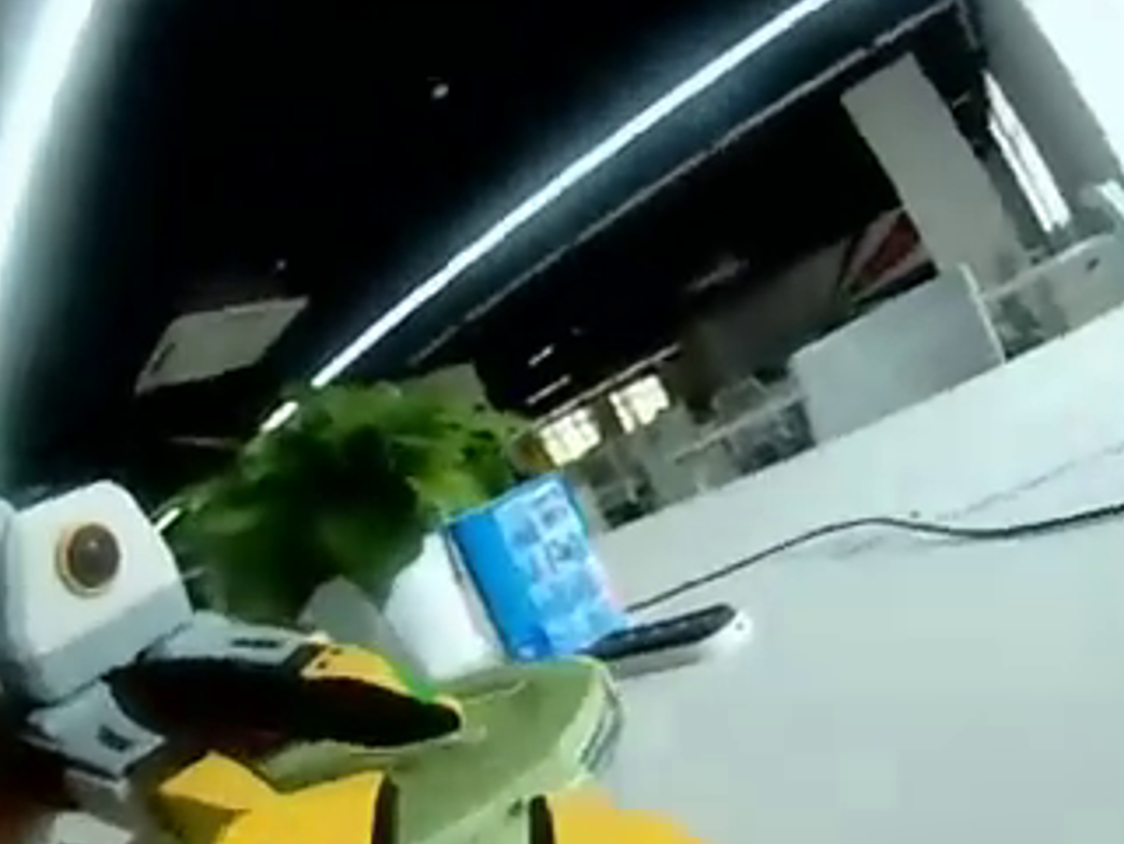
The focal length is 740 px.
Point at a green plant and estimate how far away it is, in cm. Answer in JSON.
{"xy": [334, 495], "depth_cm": 66.1}
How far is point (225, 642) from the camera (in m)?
0.255
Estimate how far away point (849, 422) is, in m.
1.415
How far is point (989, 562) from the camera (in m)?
0.303
